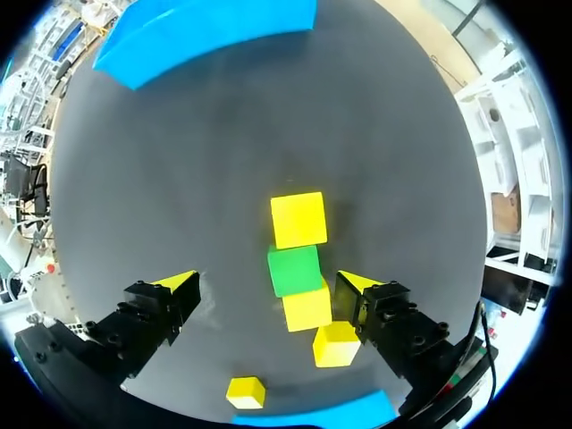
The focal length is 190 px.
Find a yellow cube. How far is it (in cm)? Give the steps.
Position in the image: (298, 218)
Edge pixels: (295, 194), (302, 245)
Apparent size = √((302 − 295)² + (245 − 194)²) = 51 px
Physical size ≈ 2.8 cm
Distance from the camera = focal length × physical size ÷ apparent size = 190 × 2.8 ÷ 51 = 10.4 cm
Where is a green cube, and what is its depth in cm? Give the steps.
Position in the image: (295, 267)
Edge pixels: (270, 272), (318, 264)
Apparent size = √((318 − 270)² + (272 − 264)²) = 49 px
Physical size ≈ 2.7 cm
Distance from the camera = focal length × physical size ÷ apparent size = 190 × 2.7 ÷ 49 = 10.5 cm
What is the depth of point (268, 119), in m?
0.130
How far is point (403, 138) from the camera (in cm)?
12.1
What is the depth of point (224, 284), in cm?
13.5
